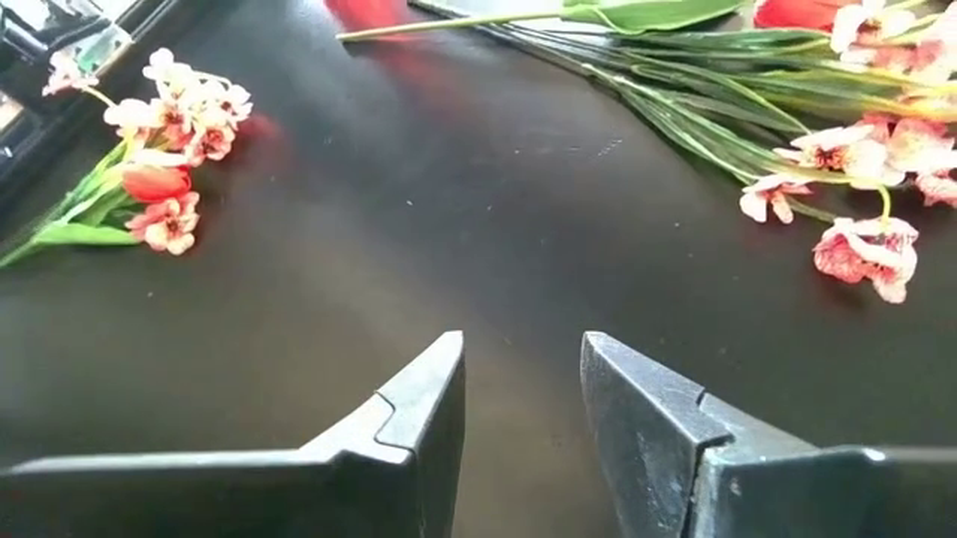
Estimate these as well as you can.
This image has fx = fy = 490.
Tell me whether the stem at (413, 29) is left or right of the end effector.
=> Left
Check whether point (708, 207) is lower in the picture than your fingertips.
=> Nope
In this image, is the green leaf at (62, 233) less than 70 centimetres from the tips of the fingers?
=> Yep
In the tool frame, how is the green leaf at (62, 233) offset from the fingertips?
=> 33.7 centimetres left, 4.8 centimetres down, 25.6 centimetres forward
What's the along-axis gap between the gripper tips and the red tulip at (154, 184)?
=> Roughly 24.4 centimetres
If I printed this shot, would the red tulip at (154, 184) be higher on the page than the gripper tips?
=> Yep
